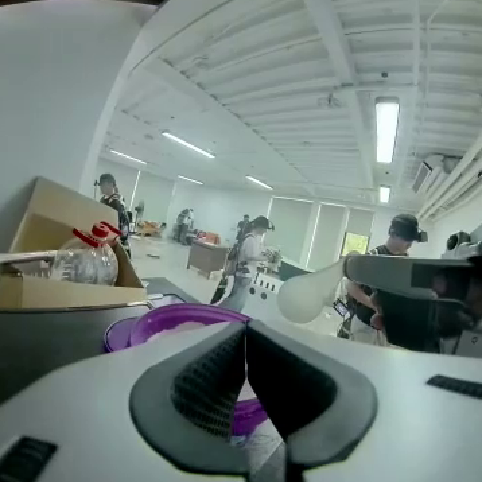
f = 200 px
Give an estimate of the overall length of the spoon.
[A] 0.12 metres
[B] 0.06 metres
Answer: B
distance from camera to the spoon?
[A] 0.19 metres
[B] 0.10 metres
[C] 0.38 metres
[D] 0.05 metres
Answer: A
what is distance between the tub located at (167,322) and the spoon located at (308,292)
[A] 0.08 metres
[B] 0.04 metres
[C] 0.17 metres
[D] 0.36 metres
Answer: C
